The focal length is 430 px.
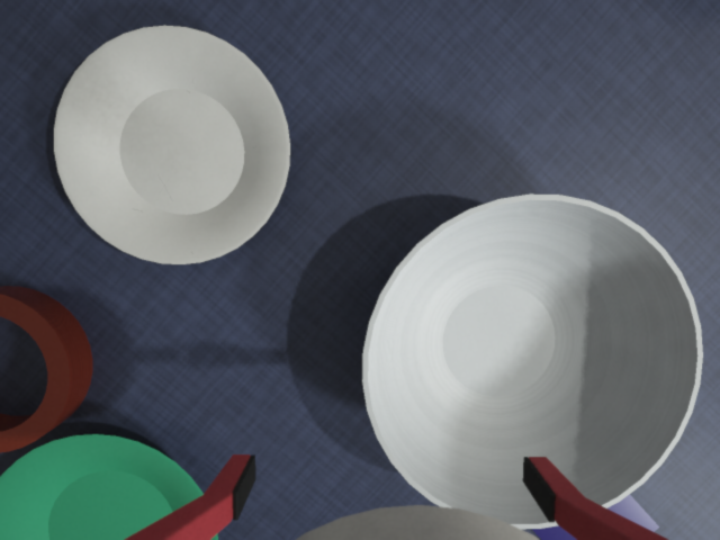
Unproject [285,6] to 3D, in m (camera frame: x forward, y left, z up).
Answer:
(0.271, 0.047, 0.167)

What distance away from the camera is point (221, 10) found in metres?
0.270

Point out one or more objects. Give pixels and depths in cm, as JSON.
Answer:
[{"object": "bowl", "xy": [531, 356], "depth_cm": 29.5}, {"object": "plate", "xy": [171, 144], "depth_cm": 27.4}]

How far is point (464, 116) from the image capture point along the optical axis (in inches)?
11.09

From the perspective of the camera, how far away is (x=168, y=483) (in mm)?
289

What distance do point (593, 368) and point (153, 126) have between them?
328mm

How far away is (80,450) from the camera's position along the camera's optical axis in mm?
281

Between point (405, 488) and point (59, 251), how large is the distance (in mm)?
287

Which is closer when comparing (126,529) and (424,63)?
(424,63)

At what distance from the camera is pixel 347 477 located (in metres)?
0.304

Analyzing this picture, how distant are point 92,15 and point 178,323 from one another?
0.661 feet

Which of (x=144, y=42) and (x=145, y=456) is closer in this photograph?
(x=144, y=42)

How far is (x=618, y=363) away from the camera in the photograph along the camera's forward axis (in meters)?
0.279

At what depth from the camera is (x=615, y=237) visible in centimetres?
24.8

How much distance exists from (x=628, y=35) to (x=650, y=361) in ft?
0.690

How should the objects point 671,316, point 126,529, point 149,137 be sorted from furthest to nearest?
point 126,529
point 149,137
point 671,316

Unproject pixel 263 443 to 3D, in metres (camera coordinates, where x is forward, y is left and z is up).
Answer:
(0.300, 0.067, -0.122)

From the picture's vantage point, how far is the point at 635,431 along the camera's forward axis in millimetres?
264
